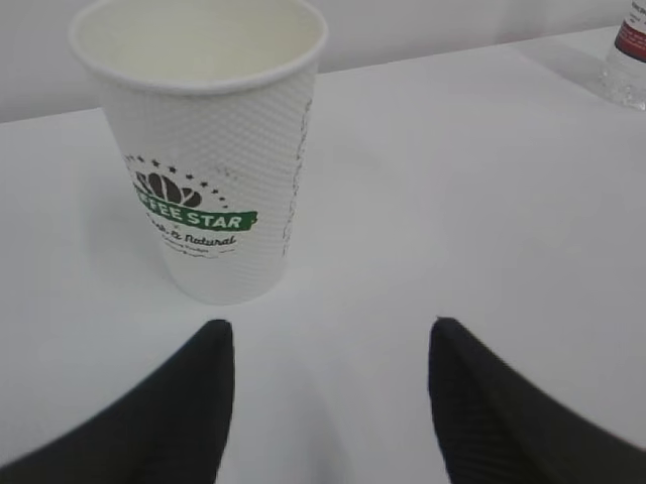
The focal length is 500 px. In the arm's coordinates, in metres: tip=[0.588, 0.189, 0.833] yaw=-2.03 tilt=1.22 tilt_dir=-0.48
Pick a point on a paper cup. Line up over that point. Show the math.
Paper cup: at (213, 151)
Where the gripper would land: below the image
Gap right in the image ≈ -0.039 m
Gap up in the image ≈ 0.063 m
Image right, in the arm's axes = (cos(yaw), sin(yaw)) = (cos(-2.03), sin(-2.03)) = (-0.443, -0.896)
Image up, in the arm's axes = (-sin(yaw), cos(yaw)) = (0.896, -0.443)
Move = gap right × image right + gap up × image up = -0.039 × (-0.443, -0.896) + 0.063 × (0.896, -0.443) = (0.074, 0.007) m
Goal = tip + move = (0.588, 0.189) + (0.074, 0.007) = (0.662, 0.196) m
Distance to move = √(0.074² + 0.007²) = 0.074 m
Lined up to begin with (within 0.02 m)? 0.074 ≥ 0.02, so no
